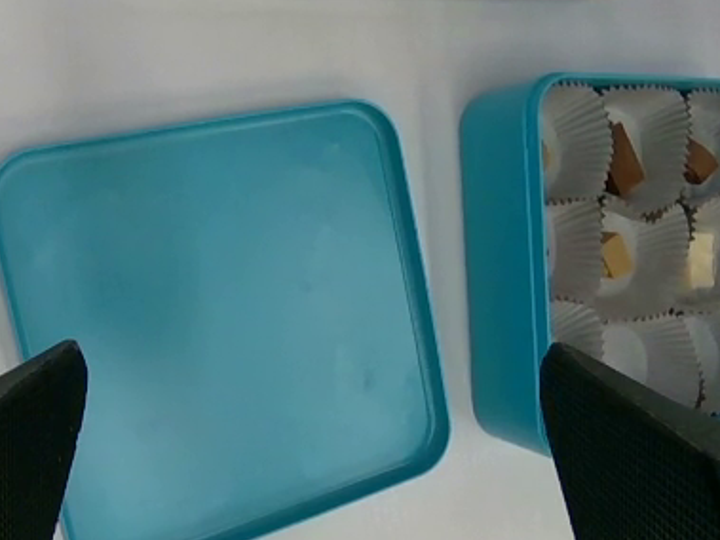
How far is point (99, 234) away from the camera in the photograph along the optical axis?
0.309 m

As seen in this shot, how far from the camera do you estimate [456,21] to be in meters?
0.384

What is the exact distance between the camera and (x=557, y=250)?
39.9cm

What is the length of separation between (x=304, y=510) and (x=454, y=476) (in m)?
0.086

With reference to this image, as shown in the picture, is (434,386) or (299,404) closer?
(299,404)

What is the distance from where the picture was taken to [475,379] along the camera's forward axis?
390 mm

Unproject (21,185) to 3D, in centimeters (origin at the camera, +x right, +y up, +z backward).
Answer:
(-13.7, 3.4, -29.5)

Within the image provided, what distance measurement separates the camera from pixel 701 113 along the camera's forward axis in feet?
1.404

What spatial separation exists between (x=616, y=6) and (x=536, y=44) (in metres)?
0.064

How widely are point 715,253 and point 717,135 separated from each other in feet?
0.224

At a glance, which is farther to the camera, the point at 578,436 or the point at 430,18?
the point at 430,18

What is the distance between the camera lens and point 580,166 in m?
0.397

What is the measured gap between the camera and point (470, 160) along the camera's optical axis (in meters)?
0.378

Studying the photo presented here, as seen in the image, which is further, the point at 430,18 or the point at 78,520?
the point at 430,18

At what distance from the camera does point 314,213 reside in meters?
0.351

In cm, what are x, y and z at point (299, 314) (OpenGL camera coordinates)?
(-2.9, -2.1, -34.9)

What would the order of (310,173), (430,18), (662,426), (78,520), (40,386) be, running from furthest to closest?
(430,18) → (310,173) → (78,520) → (40,386) → (662,426)

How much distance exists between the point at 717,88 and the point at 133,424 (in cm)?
35.1

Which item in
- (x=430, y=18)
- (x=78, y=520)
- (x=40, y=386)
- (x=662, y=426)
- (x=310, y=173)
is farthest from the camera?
(x=430, y=18)

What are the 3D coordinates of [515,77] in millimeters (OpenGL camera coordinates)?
(83, 103, -401)

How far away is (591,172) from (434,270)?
9.9 centimetres

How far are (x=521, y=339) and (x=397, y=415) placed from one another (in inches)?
2.85

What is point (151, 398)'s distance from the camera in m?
0.320
